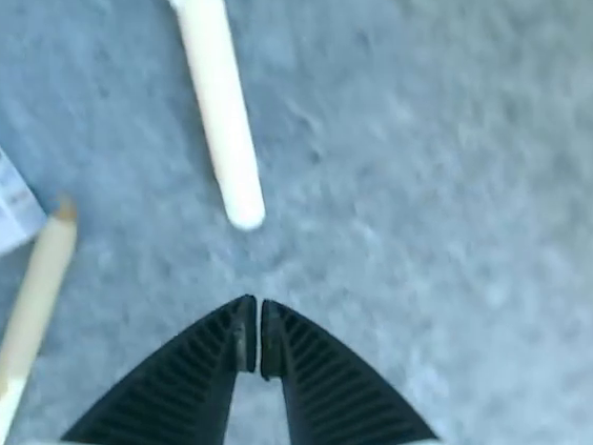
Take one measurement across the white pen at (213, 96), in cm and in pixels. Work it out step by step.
True size ≈ 1.2 cm
Endpoints: (197, 100), (241, 90)
Size in pixels = √((241 − 197)² + (100 − 90)²) = 45 px
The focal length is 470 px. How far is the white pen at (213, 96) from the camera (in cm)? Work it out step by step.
Distance = focal length × true size ÷ size in pixels = 470 × 1.2 ÷ 45 = 12.5 cm
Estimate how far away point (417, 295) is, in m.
0.157
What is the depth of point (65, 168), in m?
0.144
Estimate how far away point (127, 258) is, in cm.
15.4
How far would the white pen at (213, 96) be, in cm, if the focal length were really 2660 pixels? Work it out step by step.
Distance = focal length × true size ÷ size in pixels = 2660 × 1.2 ÷ 45 = 70.9 cm
